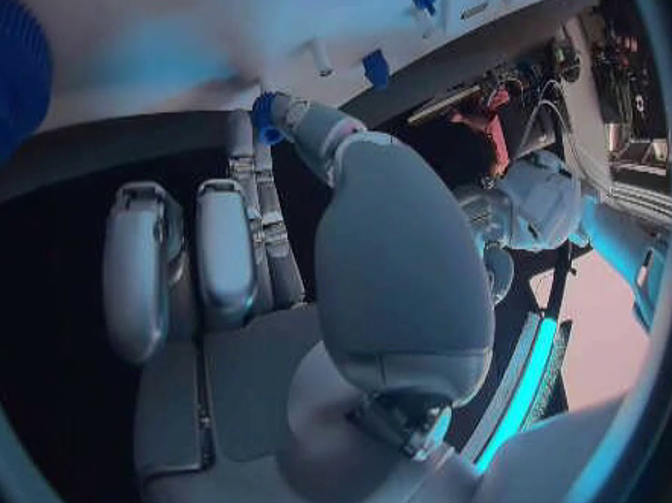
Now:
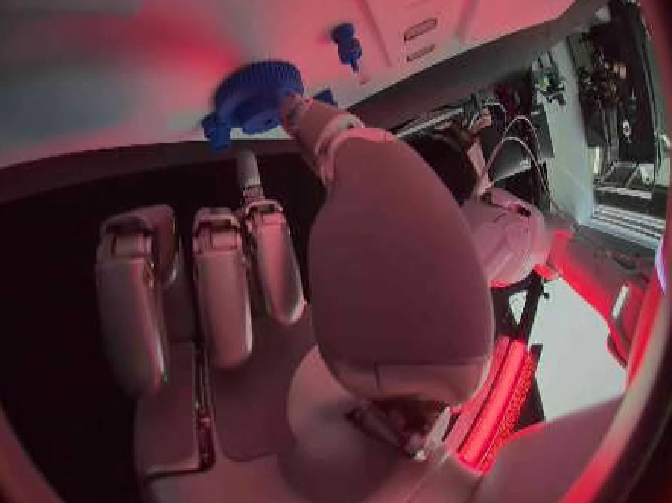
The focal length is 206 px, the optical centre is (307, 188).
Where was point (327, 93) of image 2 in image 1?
[377, 54]
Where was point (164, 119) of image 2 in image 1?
[212, 69]
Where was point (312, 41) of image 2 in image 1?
out of view
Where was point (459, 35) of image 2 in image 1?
out of view
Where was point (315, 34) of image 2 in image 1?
out of view
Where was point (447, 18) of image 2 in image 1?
out of view
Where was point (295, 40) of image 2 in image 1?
out of view
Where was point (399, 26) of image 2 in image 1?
out of view
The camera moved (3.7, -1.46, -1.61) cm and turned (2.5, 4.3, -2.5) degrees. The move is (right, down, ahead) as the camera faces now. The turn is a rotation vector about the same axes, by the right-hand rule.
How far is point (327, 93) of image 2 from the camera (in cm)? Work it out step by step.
In image 1: (377, 54)
Lens distortion: too large to triangulate
Depth ~ 17.9 cm
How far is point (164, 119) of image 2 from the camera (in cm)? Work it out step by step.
In image 1: (212, 69)
Lens distortion: too large to triangulate
Depth ~ 11.6 cm
